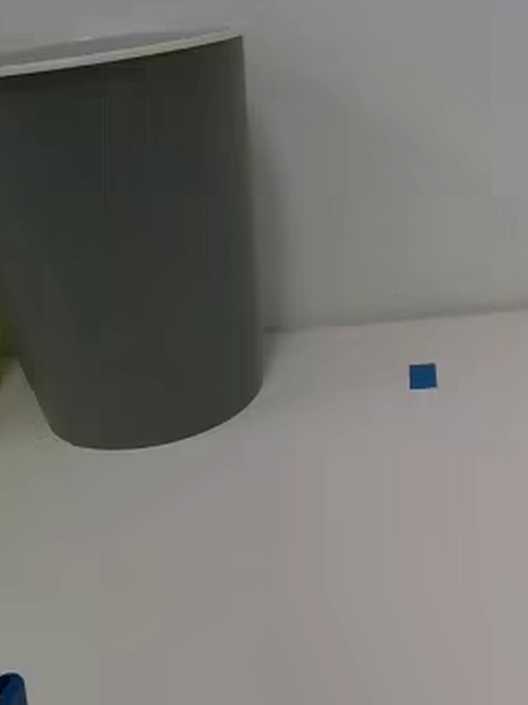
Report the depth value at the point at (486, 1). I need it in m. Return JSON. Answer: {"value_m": 0.563}
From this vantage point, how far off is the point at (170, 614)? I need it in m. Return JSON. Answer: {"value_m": 0.375}
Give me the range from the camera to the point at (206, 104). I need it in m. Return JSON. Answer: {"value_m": 0.458}
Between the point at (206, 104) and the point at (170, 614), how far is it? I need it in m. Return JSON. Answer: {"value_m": 0.271}
